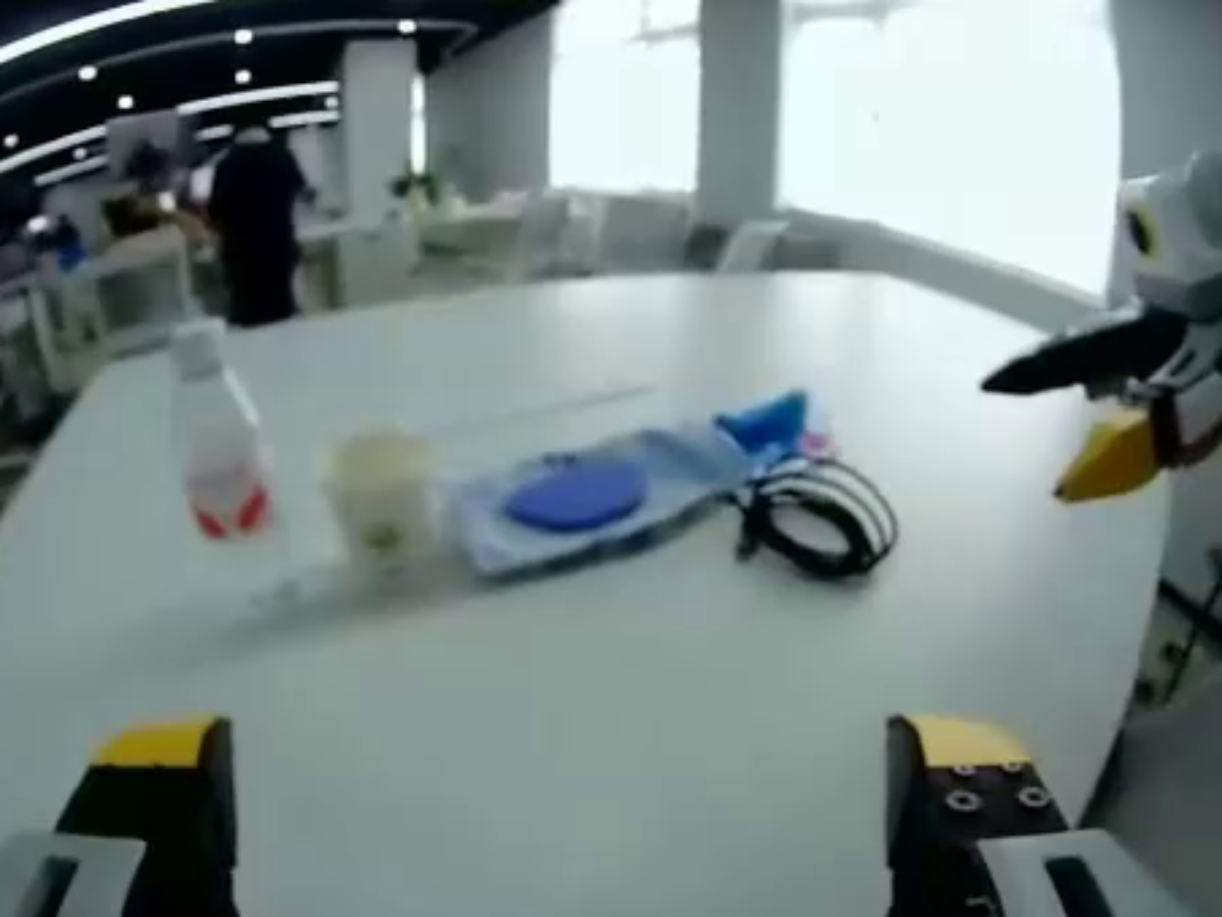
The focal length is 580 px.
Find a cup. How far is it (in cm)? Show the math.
Location: (379, 474)
Endpoints: (378, 431), (383, 574)
Size in the image = sqrt((383 - 378)**2 + (574 - 431)**2) = 143 px
Physical size ~ 8.9 cm
Depth = focal length * physical size / size in the image = 580 * 8.9 / 143 = 36.1 cm
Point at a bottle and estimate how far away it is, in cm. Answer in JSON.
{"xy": [217, 415], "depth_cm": 25.5}
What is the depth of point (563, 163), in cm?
409.1
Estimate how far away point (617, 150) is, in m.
3.552
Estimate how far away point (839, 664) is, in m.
0.284
